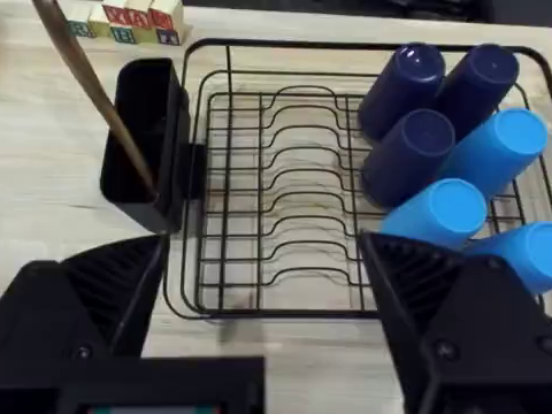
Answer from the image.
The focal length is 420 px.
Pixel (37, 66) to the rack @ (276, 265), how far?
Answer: around 41.4 cm
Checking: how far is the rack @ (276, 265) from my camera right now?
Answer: around 46.9 cm
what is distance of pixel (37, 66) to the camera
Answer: around 54.5 cm
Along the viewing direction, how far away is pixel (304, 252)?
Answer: around 47.7 cm
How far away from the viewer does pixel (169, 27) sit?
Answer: around 53.7 cm
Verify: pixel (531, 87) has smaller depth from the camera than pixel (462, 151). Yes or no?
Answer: no
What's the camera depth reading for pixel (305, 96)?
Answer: around 54.8 cm
